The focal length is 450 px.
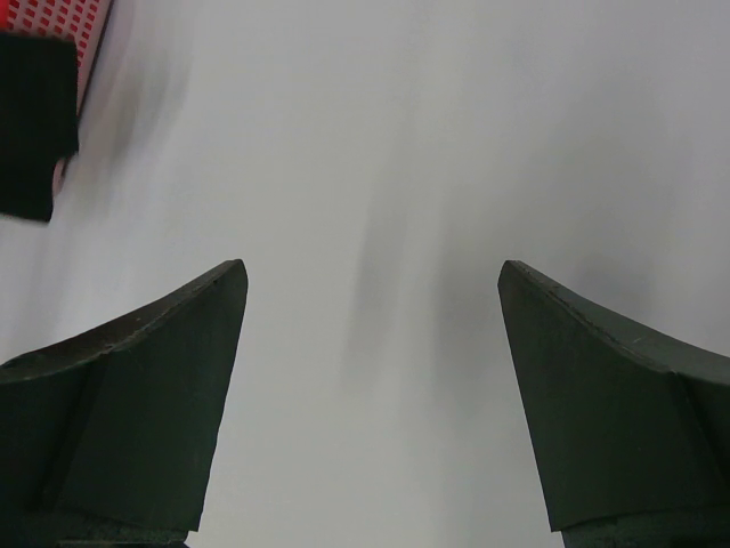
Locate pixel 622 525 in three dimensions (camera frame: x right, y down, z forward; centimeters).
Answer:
(5.1, 4.6, 8.8)

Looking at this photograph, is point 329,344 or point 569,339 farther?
point 329,344

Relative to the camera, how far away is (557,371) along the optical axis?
0.366 ft

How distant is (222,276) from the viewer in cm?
13.4

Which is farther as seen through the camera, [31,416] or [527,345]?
[527,345]

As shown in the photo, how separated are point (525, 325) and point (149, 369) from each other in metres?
0.097

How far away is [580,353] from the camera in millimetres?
98

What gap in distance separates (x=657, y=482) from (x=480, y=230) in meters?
0.173

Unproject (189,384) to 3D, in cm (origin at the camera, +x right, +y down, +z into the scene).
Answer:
(-4.1, 2.3, 11.2)

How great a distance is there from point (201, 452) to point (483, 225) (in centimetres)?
17.3

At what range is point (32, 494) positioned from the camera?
0.066m

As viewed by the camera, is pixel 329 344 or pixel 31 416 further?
pixel 329 344

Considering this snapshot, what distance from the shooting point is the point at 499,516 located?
0.208 meters

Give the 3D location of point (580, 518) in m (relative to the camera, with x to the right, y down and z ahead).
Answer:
(0.051, 0.052, 0.104)

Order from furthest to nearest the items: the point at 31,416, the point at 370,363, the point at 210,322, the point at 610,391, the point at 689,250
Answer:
the point at 370,363
the point at 689,250
the point at 210,322
the point at 610,391
the point at 31,416

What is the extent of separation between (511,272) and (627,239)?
0.318 ft

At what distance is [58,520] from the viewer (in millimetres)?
72

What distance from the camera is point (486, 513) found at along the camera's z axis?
0.693 feet

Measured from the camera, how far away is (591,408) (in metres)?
0.096

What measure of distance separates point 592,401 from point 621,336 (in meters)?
0.016

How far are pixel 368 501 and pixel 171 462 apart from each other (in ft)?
0.527

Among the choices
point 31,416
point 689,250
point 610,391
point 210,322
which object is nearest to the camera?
point 31,416

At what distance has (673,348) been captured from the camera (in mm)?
85
